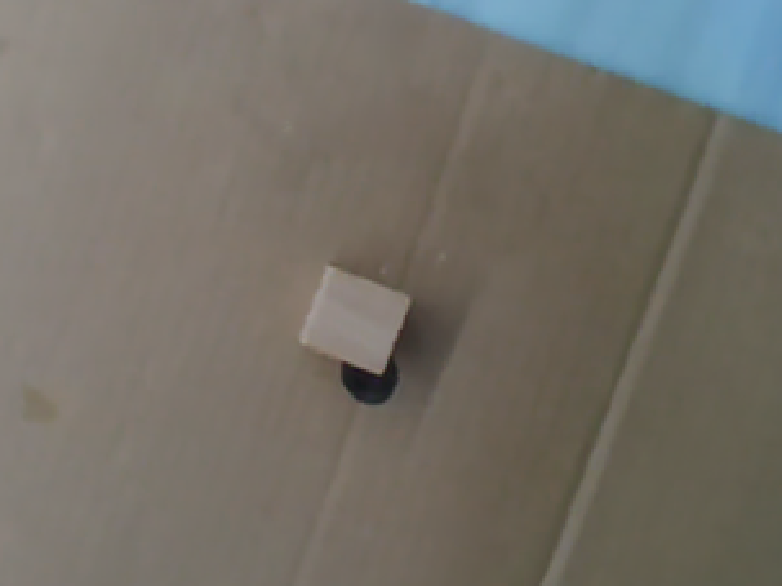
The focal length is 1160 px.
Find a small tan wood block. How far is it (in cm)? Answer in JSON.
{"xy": [360, 311], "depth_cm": 39.6}
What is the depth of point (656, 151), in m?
0.42
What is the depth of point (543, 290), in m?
0.42
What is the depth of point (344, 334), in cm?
39.6
